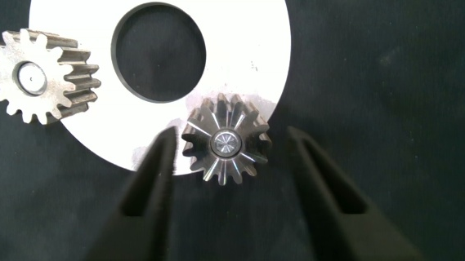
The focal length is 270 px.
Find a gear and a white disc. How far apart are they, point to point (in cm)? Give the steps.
Gear: at (42, 78), depth ≈ 11.9 cm
White disc: at (244, 28), depth ≈ 13.6 cm
Difference across the image ≈ 9.8 cm
Depth difference = 13.6 - 11.9 = 1.7 cm
Total distance = sqrt(difference across the image^2 + depth difference^2) = sqrt(9.8^2 + 1.7^2) = 9.9 cm
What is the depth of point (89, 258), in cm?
6.6
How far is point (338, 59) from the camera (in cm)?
14.5
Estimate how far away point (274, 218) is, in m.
0.175
